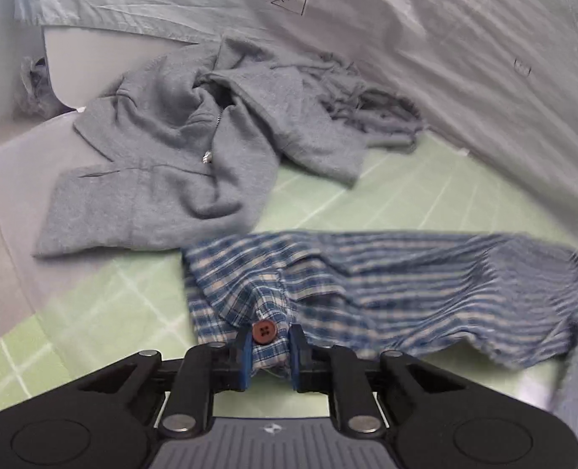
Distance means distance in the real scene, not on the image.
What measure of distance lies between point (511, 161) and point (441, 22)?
0.250 metres

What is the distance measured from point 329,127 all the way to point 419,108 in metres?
0.242

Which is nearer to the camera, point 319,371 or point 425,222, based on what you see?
point 319,371

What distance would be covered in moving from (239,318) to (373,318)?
8.5cm

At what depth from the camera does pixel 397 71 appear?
1.478 ft

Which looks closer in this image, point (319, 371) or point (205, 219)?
point (319, 371)

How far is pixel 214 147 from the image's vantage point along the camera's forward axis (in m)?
0.240

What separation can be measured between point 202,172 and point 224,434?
0.689ft

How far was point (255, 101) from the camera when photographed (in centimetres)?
26.2

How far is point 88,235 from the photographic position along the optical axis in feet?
0.558

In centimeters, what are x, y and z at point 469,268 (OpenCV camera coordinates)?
(15.3, 2.7, 23.1)

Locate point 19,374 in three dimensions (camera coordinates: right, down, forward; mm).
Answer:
(-147, 74, 110)

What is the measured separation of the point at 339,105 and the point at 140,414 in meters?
0.374

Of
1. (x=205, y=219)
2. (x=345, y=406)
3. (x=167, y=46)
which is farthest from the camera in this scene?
(x=167, y=46)

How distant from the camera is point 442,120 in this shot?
0.450m

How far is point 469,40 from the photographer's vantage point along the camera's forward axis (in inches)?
14.29

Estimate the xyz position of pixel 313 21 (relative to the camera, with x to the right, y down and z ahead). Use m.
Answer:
(0.044, -0.346, 0.419)

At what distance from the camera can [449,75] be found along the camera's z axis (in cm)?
41.2

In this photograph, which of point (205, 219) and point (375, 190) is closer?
point (205, 219)

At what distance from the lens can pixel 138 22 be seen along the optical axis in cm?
28.8

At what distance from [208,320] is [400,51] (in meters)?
0.499

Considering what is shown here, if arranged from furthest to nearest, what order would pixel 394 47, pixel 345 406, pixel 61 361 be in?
pixel 394 47 → pixel 61 361 → pixel 345 406

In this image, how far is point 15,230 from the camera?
0.538 ft
